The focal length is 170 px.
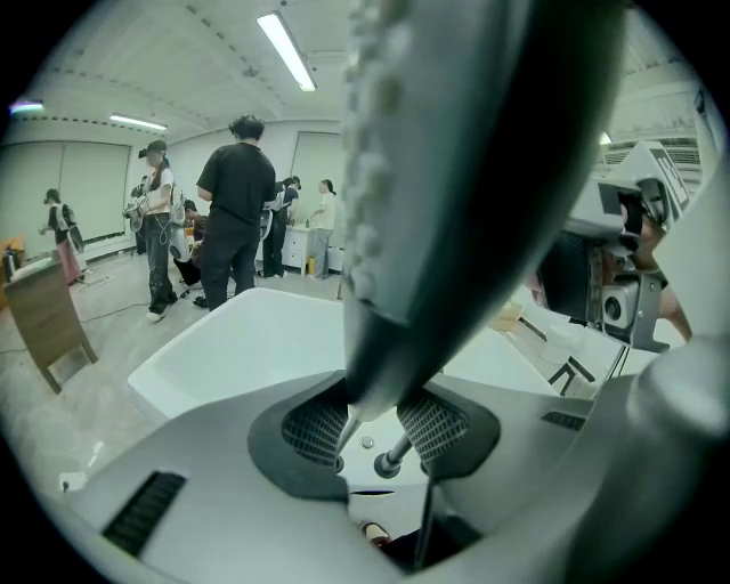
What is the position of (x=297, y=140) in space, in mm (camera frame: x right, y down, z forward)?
(-1262, -2712, 2423)

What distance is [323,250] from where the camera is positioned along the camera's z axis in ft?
9.54

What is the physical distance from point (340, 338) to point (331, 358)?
5.43 inches

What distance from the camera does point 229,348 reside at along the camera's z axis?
614 mm

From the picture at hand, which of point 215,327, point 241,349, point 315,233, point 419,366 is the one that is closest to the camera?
point 419,366

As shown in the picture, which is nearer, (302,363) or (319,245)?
(302,363)

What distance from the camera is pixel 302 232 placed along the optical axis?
2.48 metres

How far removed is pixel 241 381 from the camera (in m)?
0.64

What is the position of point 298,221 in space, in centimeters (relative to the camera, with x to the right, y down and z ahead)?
(-126.4, -126.0, 294.3)

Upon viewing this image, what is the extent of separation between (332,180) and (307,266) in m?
1.60

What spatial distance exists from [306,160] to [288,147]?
444mm

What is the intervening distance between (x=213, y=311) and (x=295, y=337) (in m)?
0.43

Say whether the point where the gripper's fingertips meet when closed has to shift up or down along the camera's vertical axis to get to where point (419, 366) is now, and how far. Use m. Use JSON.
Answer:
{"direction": "up", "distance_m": 0.026}

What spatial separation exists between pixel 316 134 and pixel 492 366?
398.4 cm

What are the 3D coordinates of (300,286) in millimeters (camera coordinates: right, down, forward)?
(-919, -41, 2306)

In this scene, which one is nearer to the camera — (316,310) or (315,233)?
(316,310)

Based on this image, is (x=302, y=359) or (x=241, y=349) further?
(x=302, y=359)

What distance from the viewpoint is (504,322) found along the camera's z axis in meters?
2.09

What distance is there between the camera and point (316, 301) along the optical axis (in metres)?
0.88

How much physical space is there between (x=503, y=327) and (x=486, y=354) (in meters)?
1.84

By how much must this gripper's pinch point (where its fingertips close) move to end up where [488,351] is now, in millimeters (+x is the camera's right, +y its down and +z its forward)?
(706, 311, 744)

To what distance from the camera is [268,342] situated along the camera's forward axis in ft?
2.78

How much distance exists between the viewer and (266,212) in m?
1.98

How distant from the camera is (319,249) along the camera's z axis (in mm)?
2909

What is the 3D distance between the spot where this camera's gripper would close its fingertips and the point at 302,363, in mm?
951

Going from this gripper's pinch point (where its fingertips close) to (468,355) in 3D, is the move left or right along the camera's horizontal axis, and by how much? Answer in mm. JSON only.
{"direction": "right", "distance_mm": 600}

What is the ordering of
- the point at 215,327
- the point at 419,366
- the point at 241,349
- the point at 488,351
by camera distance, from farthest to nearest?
the point at 488,351, the point at 241,349, the point at 215,327, the point at 419,366
